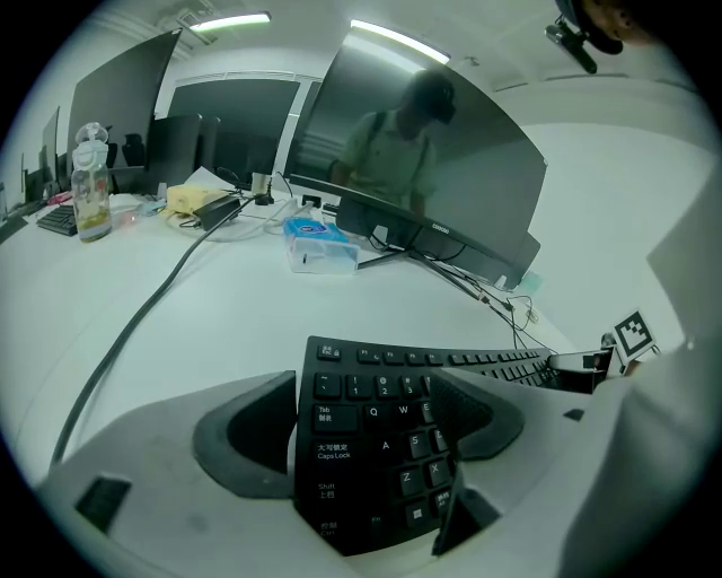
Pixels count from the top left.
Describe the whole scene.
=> A fisheye view shows a white desk in a bright room, with dark monitors, cables, a clear bottle and a small box with blue on it. A black keyboard with English and Chinese labels lies in the foreground, beneath the gripper. A person wearing a cap is reflected in the nearest monitor.
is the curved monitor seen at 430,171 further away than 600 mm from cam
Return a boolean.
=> false
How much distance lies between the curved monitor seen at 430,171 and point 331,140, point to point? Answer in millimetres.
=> roughly 185 mm
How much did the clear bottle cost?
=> Can't tell from the photo.
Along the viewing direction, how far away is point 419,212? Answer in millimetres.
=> roughly 305 mm
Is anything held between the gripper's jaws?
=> The jaws are open over a black keyboard and don't appear to be gripping anything.
